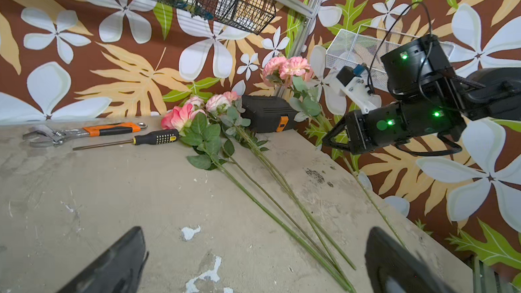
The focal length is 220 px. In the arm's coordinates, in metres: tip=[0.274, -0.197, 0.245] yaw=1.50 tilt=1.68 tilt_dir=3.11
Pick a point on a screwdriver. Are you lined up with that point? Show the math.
Screwdriver: at (161, 136)
Where the gripper would land if it went straight down: below the picture
Error right in the picture ≈ -0.152 m
Error up in the picture ≈ 0.370 m
Picture right, in the arm's axes = (cos(yaw), sin(yaw)) = (cos(1.50), sin(1.50)) = (0.071, 0.997)
Picture up, in the arm's axes = (-sin(yaw), cos(yaw)) = (-0.997, 0.071)
Move = error right · picture right + error up · picture up = -0.152 · (0.071, 0.997) + 0.370 · (-0.997, 0.071) = (-0.380, -0.125) m
Goal = tip + move = (0.274, -0.197) + (-0.380, -0.125) = (-0.106, -0.322) m
Distance to move = √((-0.380)² + (-0.125)²) = 0.400 m
Lined up (within 0.02 m)? 0.400 ≥ 0.02, so no
